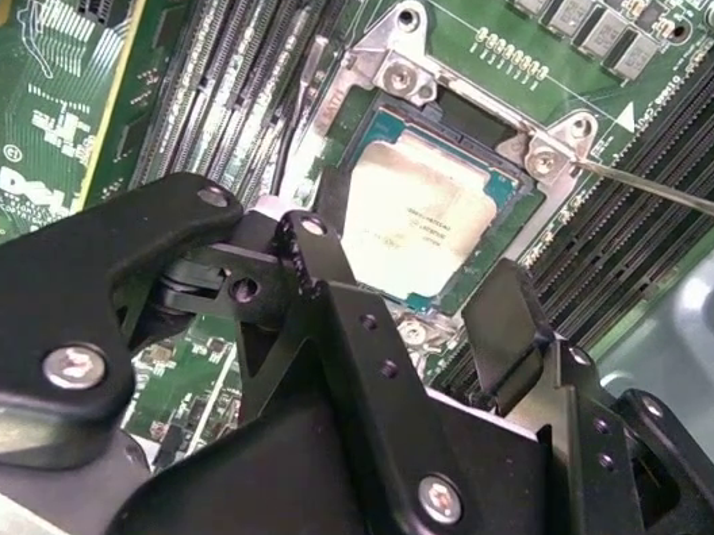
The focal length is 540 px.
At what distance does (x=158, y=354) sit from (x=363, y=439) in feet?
0.503

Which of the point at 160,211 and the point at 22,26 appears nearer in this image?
the point at 160,211

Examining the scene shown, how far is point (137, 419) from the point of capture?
0.220m

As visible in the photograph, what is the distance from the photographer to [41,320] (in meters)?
0.065

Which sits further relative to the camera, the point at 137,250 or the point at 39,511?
the point at 137,250

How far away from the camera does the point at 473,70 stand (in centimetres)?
14.2

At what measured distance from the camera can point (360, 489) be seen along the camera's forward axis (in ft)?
0.216

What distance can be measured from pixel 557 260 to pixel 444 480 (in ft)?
0.390

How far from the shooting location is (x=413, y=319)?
0.179 m

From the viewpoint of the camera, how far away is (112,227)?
85 millimetres

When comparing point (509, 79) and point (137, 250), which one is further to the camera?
point (509, 79)

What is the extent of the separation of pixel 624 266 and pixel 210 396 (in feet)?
0.519

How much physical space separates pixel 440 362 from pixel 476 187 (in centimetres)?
7.3

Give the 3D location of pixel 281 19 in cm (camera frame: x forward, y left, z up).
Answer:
(13.7, 1.9, 6.3)

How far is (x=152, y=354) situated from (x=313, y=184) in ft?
0.310

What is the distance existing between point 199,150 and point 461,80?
3.01 inches

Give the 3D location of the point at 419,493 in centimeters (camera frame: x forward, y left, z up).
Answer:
(6.1, -0.7, -2.6)

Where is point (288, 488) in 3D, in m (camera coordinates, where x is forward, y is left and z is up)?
(0.064, 0.008, -0.026)

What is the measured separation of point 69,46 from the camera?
0.476ft

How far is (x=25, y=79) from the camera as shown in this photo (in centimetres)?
15.0

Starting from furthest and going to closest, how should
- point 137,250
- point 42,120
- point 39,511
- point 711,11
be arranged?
1. point 42,120
2. point 711,11
3. point 137,250
4. point 39,511

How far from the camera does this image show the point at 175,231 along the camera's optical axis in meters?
0.090

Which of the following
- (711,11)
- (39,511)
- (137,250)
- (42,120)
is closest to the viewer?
(39,511)
